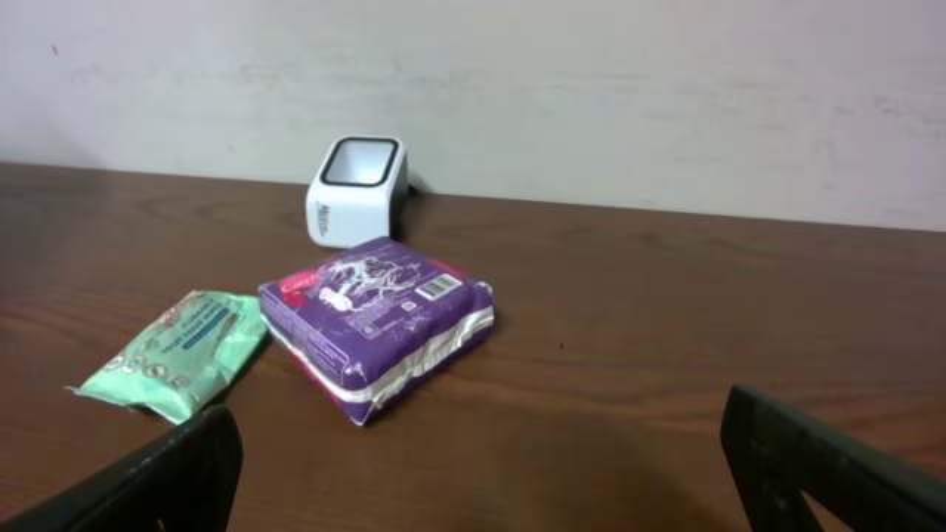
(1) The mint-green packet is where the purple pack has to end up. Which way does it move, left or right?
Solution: left
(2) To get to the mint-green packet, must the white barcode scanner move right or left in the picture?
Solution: left
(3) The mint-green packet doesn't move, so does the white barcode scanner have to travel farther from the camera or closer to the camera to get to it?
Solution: closer
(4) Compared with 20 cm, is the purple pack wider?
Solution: no
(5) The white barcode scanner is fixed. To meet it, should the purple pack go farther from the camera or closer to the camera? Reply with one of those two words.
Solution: farther
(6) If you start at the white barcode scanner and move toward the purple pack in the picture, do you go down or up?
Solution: down
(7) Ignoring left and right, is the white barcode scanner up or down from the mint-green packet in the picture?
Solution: up
